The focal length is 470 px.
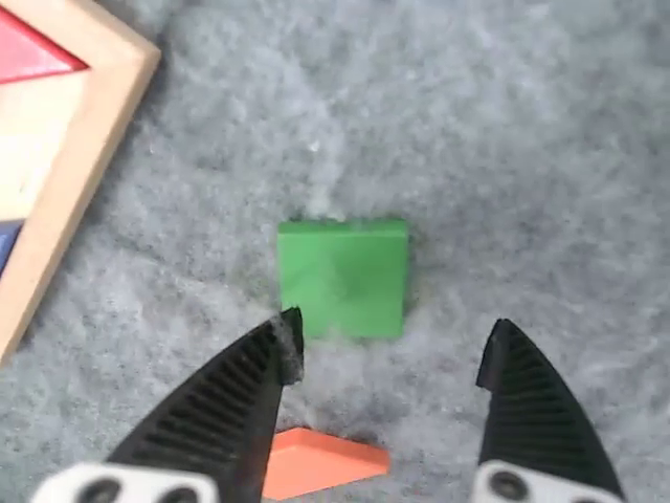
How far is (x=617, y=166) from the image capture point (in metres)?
0.124

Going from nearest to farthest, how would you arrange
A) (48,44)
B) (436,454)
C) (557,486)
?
(557,486)
(48,44)
(436,454)

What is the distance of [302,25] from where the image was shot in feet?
0.362

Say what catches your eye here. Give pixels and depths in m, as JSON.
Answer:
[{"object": "green square", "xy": [342, 277], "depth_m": 0.136}]

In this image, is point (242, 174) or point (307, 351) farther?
point (307, 351)

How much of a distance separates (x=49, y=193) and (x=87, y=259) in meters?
0.024

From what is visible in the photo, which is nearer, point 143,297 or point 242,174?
point 242,174

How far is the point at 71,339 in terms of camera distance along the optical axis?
0.158m

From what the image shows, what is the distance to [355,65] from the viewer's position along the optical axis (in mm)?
114

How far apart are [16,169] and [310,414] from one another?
119mm

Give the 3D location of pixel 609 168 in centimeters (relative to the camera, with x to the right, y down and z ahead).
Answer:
(6.9, -2.2, 12.4)

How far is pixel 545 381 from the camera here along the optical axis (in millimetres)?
101

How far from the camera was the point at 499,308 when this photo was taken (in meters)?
0.145

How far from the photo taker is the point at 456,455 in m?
0.175

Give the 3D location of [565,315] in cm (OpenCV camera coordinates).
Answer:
(6.7, 2.0, 14.5)

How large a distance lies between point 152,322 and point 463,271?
0.327ft

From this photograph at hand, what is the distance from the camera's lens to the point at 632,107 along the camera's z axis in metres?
0.117

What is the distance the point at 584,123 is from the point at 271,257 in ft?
0.299
